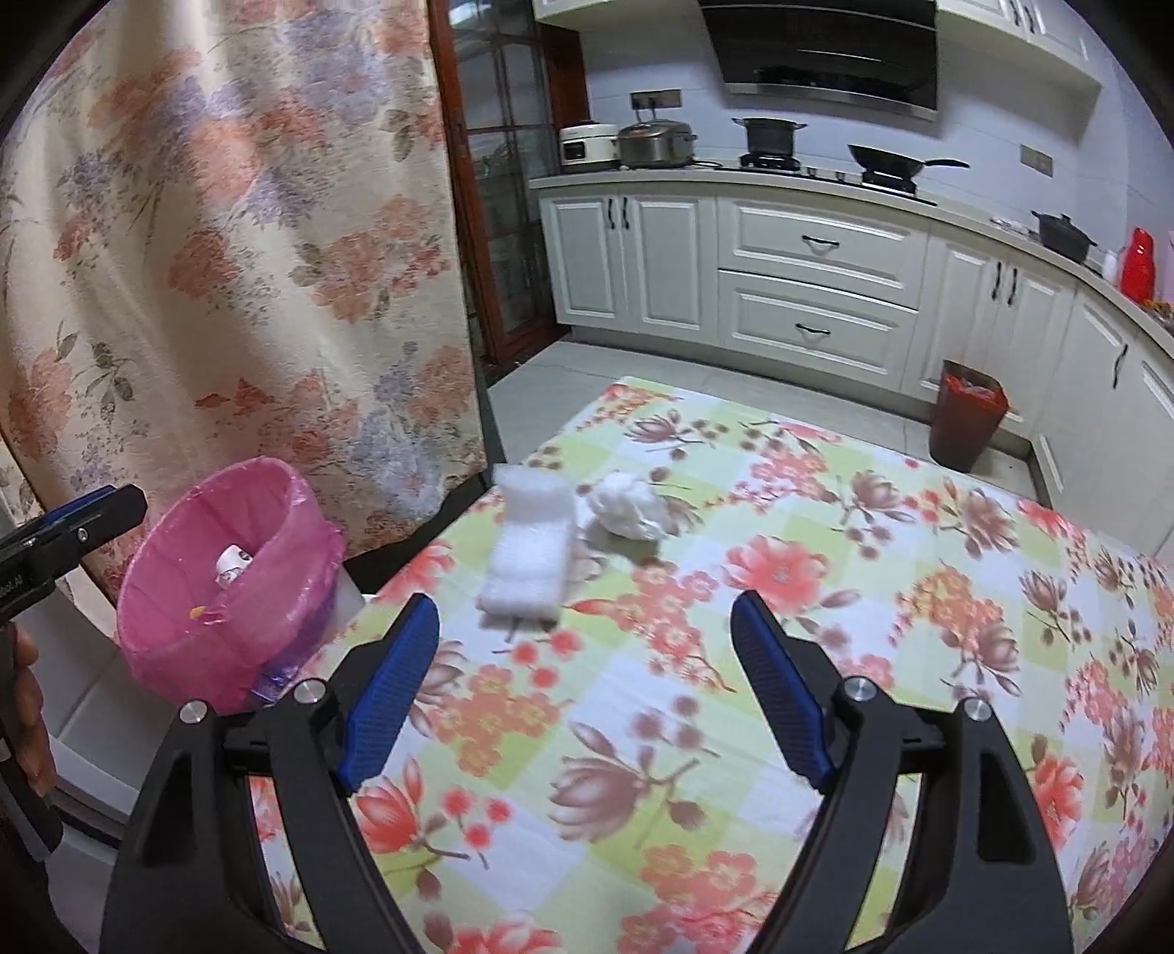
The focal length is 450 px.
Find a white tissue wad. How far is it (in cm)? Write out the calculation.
Location: (527, 571)
Endpoints: (521, 617), (539, 468)
Size in pixels = sqrt((539 - 521)^2 + (617 - 468)^2) = 150 px
Real size: about 10.2 cm
Depth = focal length * real size / size in pixels = 450 * 10.2 / 150 = 30.6 cm
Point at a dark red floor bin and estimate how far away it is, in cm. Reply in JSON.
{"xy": [955, 452], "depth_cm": 111.9}
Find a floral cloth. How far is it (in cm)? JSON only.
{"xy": [585, 783], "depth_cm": 20.8}
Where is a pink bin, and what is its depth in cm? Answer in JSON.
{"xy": [234, 654], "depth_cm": 22.7}
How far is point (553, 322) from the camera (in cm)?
212.9
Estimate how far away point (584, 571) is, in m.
0.323
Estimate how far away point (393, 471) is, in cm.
57.0
